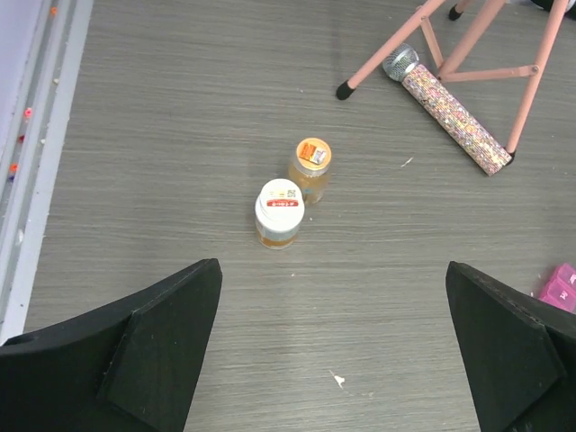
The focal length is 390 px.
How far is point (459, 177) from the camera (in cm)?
54.6
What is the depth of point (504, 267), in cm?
51.6
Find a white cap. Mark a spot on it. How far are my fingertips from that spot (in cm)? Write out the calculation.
Where the fingertips would meet: pixel (330, 264), depth ~ 14.9 cm
White cap: pixel (279, 206), depth ~ 36.8 cm
Ahead = object depth - fingertip depth = 36.8 - 14.9 = 21.9 cm
Right of the fingertips ~ -5.3 cm
Down from the fingertips ~ -2.8 cm
Straight-line distance = sqrt(ahead**2 + right**2 + down**2) = sqrt(21.9**2 + (-5.3)**2 + (-2.8)**2) = 22.7 cm
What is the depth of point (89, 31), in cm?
50.3
